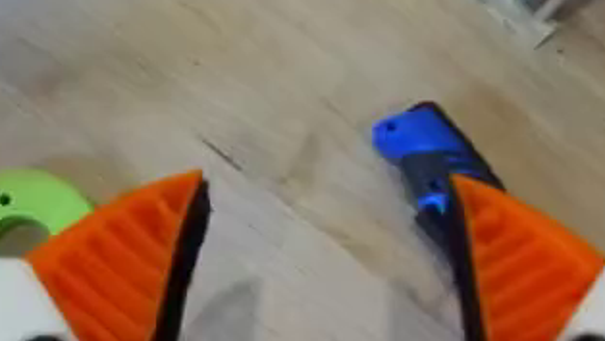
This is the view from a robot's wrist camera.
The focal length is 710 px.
Looking at this photo, what's the depth of the blue screwdriver near (426,157)? Round it.
=> 39 cm.
How much is the distance from the blue screwdriver near (426,157) to point (0,216)? Round it.
=> 23 cm.
Find the distance between point (270,37) and the camera. Round it.
=> 43 cm.
Depth estimate for point (180,145), please. Round it.
=> 41 cm.
Find the distance between point (353,295) and the camera. Round it.
=> 40 cm.
Is point (320,322) in excess of 70 cm from the lens? True or false?
=> False.
So how far away from us is point (320,241) in this picture? Round it.
=> 40 cm.
